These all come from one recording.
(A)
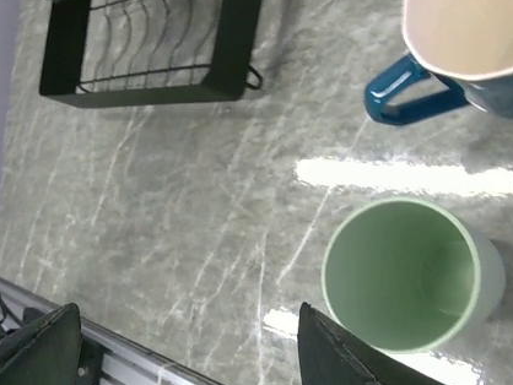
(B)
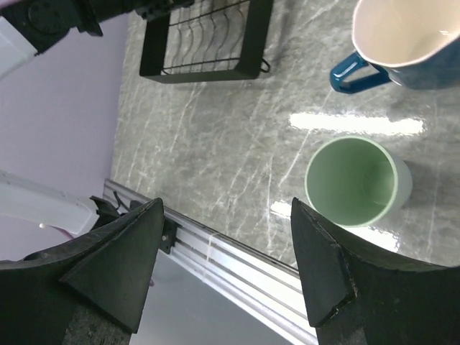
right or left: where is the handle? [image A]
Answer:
Right.
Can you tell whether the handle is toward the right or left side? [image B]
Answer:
Right.
